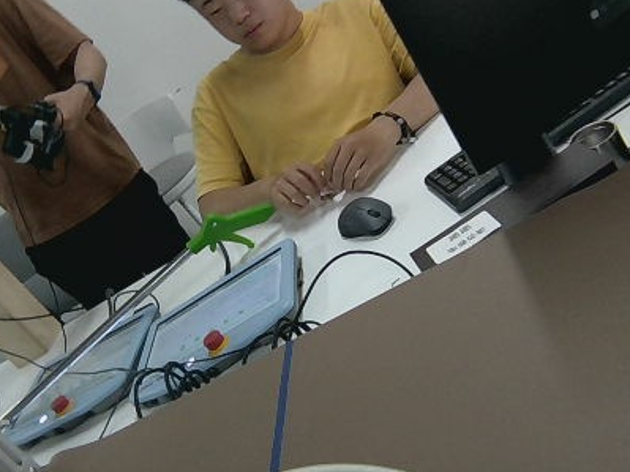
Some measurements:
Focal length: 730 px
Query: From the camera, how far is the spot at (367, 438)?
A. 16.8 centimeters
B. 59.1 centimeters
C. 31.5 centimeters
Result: B
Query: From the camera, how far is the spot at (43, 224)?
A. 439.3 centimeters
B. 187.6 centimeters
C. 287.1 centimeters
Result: B
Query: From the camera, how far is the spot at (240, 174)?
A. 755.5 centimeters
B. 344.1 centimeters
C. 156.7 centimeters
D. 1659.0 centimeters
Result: C
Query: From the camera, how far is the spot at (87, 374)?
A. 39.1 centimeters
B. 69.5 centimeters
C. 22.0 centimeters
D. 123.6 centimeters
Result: D
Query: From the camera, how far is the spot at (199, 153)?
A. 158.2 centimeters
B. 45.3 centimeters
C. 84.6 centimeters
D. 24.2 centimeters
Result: A
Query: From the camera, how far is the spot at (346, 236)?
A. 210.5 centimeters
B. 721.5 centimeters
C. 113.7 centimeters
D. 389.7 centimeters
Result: C
